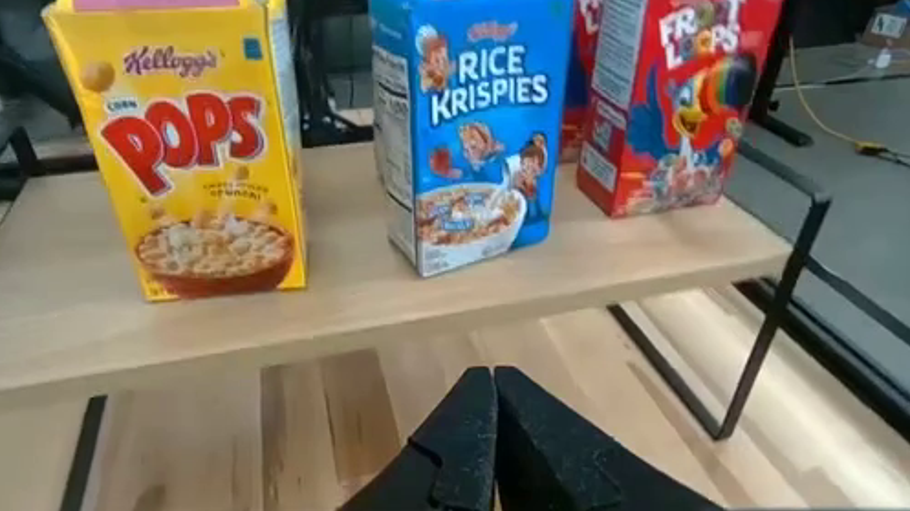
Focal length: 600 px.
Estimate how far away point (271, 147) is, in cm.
23.3
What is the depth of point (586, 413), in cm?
40.8
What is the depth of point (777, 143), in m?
3.016
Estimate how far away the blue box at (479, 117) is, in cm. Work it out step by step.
Real size ≈ 8.3 cm
Edge pixels: (374, 117), (561, 117)
Size in pixels = 561 − 374 = 187 px
Distance from the camera = focal length × real size ÷ size in pixels = 600 × 8.3 ÷ 187 = 26.6 cm
